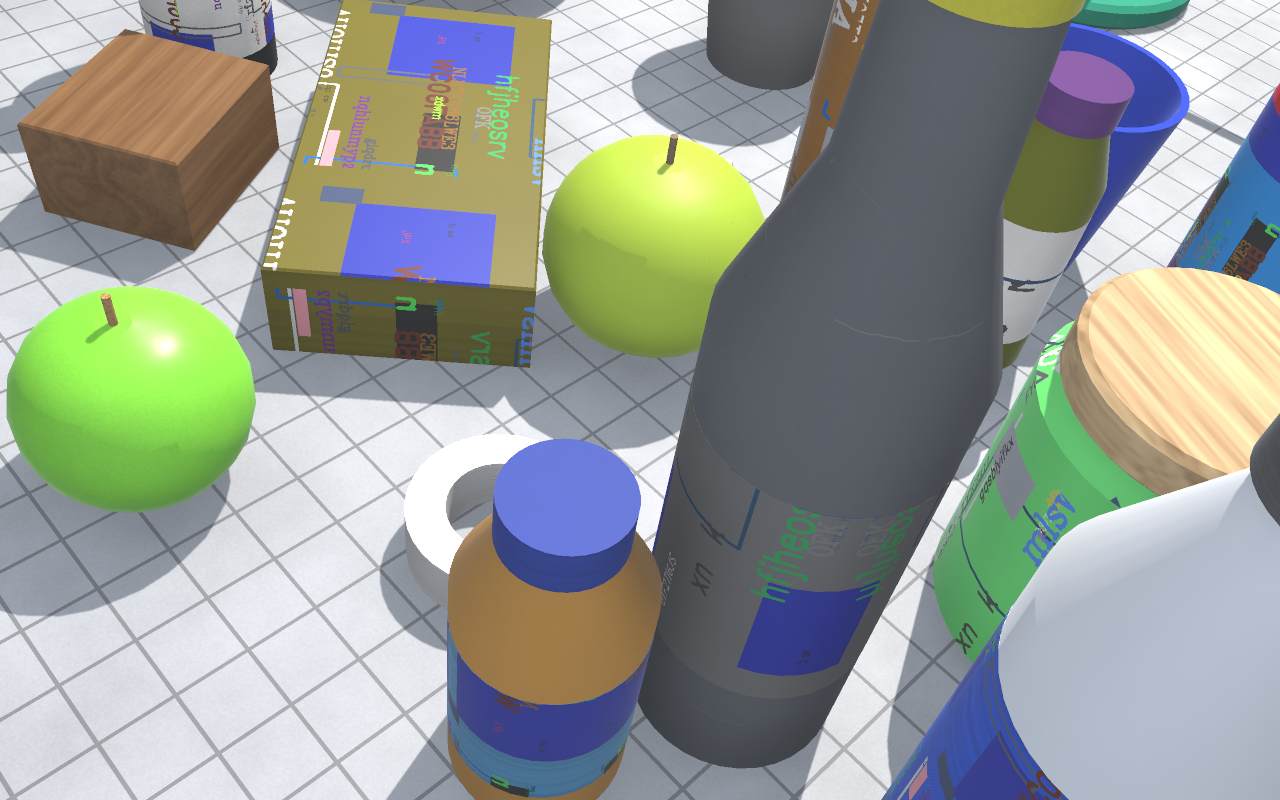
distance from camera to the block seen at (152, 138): 16 inches
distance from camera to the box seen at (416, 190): 16 inches
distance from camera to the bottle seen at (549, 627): 9 inches
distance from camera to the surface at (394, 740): 12 inches
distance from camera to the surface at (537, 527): 9 inches
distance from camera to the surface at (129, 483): 12 inches
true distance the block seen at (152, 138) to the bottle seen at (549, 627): 10 inches
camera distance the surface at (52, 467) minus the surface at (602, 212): -2 inches
